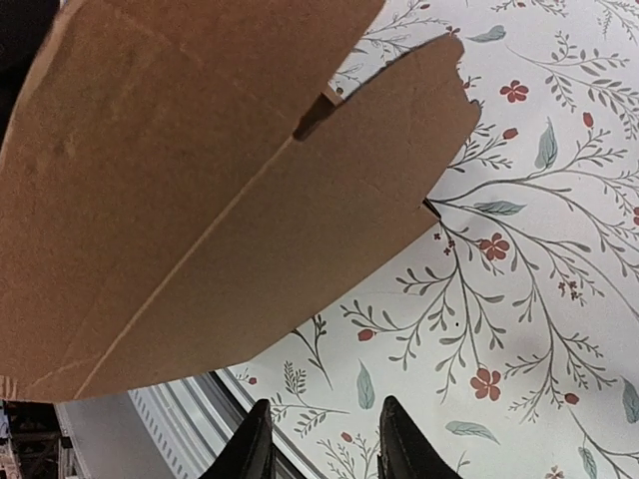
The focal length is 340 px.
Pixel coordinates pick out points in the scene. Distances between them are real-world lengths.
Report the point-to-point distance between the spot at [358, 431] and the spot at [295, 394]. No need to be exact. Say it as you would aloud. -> Fifty-four millimetres
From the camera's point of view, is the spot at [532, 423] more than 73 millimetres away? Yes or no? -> Yes
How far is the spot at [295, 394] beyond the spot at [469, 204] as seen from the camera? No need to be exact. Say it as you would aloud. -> Forty-two millimetres
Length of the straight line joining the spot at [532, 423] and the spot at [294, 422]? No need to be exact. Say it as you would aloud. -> One hundred fifty-six millimetres
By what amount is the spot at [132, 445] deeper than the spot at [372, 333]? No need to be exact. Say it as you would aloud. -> One hundred forty-one millimetres
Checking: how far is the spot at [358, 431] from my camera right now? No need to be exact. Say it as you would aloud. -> One hundred eighty-nine millimetres
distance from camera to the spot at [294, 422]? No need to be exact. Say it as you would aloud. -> Two hundred sixteen millimetres
